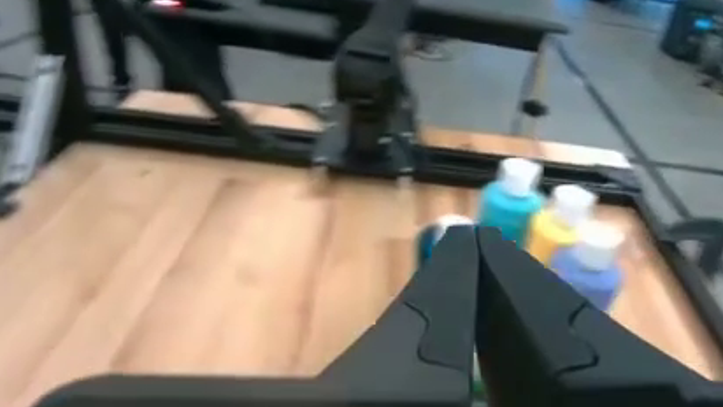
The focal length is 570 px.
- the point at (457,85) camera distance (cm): 360.5
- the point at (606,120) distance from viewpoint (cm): 337.2
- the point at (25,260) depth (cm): 55.2
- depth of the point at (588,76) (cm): 410.3
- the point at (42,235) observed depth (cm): 58.3
